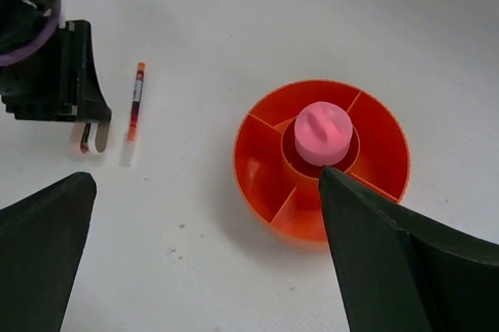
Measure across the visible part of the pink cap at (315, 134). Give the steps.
Actual size ≈ 3.9 cm
Opposite edges: (295, 134), (351, 134)
Apparent size = 351 - 295 = 56 px
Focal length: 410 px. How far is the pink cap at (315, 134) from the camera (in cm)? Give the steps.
Distance from the camera = focal length · actual size / apparent size = 410 · 3.9 / 56 = 28.6 cm
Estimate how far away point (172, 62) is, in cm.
52.8
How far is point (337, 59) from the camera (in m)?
0.49
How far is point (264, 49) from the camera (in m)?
0.51
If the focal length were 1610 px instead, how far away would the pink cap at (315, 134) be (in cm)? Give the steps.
Distance from the camera = focal length · actual size / apparent size = 1610 · 3.9 / 56 = 112.1 cm
